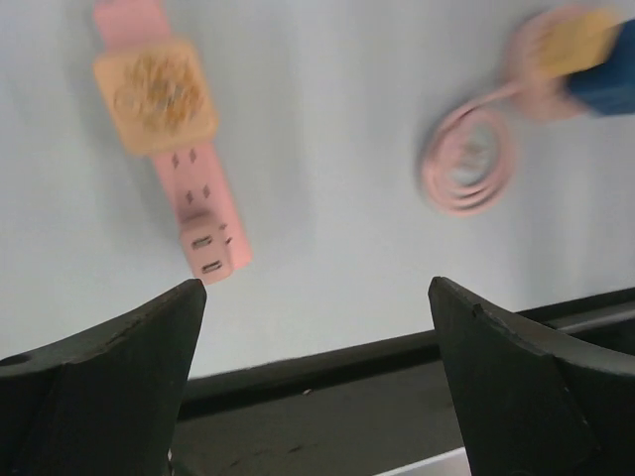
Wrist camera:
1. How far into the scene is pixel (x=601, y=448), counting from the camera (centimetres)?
6.3 centimetres.
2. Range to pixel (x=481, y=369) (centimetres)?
10.3 centimetres.
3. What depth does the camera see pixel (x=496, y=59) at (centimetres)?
37.3 centimetres.
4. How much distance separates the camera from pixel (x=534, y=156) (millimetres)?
407 millimetres.
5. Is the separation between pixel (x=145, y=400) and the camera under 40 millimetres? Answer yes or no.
No.
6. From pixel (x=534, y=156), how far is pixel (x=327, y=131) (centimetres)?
23.0 centimetres.
